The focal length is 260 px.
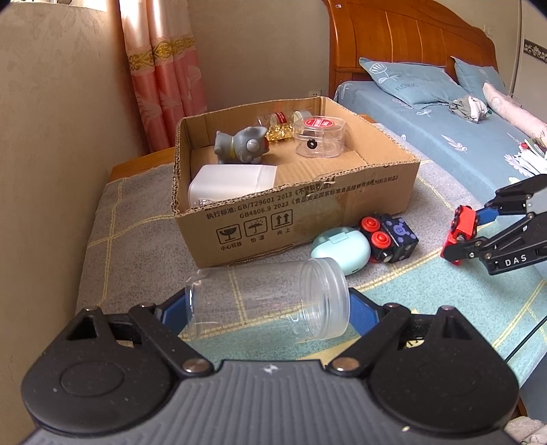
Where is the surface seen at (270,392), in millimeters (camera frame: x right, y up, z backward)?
(0, -38, -51)

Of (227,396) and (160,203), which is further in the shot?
(160,203)

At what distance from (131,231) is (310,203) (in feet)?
0.714

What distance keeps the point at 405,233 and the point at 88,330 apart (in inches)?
10.17

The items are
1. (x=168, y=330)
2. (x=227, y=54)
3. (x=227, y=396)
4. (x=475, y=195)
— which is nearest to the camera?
(x=227, y=396)

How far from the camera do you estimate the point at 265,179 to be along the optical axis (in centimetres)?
24.0

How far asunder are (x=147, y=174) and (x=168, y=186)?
0.221 feet

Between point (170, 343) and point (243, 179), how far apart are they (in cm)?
19.3

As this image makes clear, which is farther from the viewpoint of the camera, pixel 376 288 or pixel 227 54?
pixel 227 54

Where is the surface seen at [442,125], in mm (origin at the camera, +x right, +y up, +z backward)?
(666, 400, -756)

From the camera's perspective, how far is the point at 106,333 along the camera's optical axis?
69 millimetres

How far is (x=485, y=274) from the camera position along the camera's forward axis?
21.2 cm

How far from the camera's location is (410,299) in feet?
0.681

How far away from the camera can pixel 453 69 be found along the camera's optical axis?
1.141 metres

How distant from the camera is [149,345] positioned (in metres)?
0.070

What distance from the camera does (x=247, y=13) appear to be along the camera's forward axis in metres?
0.929

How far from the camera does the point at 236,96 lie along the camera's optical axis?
1.243m

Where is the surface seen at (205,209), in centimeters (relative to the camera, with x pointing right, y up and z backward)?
(-4.9, 1.5, -19.0)

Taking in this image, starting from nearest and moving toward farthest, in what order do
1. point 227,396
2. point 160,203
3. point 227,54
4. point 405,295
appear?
point 227,396, point 405,295, point 160,203, point 227,54

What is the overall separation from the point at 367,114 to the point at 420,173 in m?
0.787

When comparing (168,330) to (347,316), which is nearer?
(168,330)

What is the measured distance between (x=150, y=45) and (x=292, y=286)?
2.223 feet

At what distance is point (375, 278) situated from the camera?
22.8cm
